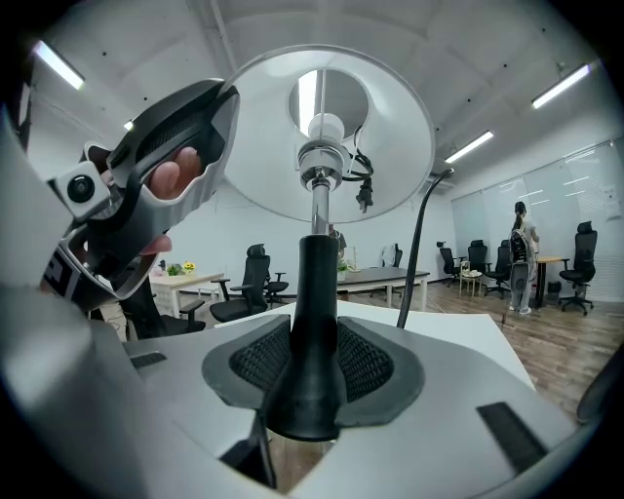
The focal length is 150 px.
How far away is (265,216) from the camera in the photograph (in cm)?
339.8

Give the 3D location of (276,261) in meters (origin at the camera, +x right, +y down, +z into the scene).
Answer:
(-0.849, 0.387, 3.290)

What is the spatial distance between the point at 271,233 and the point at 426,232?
4.16 metres

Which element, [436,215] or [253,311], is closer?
[253,311]

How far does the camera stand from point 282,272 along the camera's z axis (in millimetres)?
3265

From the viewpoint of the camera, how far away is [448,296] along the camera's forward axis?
232.7 centimetres

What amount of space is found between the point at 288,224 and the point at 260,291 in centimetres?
212.3

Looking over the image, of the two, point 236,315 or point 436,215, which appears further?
point 436,215

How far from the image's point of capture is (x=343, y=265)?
1377 millimetres

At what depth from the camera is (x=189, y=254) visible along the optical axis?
10.366 feet

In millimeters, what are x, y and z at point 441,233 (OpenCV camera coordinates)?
(3766, -334, 3562)

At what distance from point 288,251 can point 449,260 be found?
14.055 ft

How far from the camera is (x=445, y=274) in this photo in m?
3.46

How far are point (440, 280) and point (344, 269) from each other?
13.152ft

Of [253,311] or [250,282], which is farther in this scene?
[250,282]

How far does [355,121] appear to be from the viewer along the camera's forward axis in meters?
2.69

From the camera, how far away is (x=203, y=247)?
321.4cm
